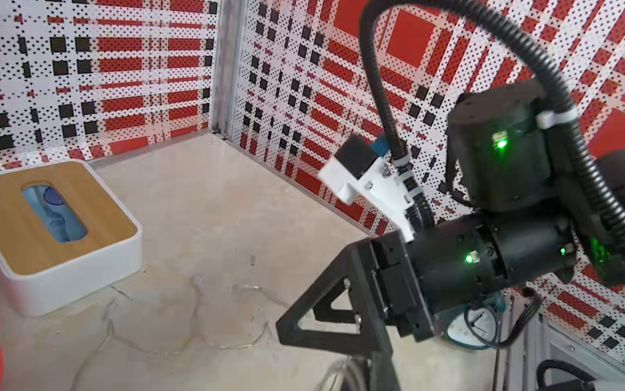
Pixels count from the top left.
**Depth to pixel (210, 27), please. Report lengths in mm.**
710 millimetres

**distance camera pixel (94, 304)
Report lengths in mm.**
441 millimetres

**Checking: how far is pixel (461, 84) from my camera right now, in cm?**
52.3 centimetres

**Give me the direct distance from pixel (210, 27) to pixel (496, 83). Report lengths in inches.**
22.3 inches

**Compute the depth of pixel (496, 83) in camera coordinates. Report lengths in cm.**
49.2 centimetres

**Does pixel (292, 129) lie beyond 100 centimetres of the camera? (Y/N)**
N

